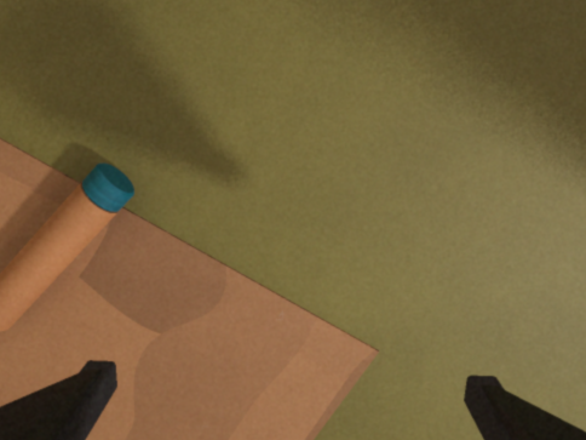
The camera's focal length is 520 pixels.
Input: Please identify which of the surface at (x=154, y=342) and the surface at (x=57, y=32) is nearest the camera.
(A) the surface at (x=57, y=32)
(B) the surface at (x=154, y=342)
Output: A
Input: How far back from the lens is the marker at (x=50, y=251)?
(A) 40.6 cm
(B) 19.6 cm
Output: B
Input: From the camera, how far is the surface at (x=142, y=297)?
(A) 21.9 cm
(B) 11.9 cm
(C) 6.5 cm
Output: A
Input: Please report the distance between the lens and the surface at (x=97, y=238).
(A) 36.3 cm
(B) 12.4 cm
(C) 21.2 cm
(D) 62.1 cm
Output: C
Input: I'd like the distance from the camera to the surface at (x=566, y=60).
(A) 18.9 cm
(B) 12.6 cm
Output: A
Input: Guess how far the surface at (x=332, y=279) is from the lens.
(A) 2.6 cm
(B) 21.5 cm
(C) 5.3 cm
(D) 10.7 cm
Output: B
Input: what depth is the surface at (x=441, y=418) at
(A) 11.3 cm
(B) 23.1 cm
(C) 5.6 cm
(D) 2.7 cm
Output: B
